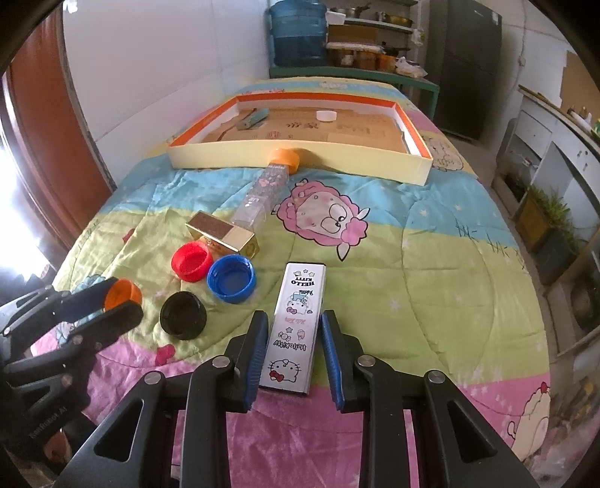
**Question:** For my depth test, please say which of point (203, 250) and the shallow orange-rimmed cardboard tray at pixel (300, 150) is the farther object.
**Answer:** shallow orange-rimmed cardboard tray at pixel (300, 150)

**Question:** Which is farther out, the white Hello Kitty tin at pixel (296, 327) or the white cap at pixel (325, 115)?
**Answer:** white cap

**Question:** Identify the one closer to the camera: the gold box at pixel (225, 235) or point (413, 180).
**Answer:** gold box at pixel (225, 235)

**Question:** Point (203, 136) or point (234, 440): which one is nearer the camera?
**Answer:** point (234, 440)

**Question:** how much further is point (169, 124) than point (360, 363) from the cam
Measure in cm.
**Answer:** 26.7

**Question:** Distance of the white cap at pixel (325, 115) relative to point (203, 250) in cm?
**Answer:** 27.1

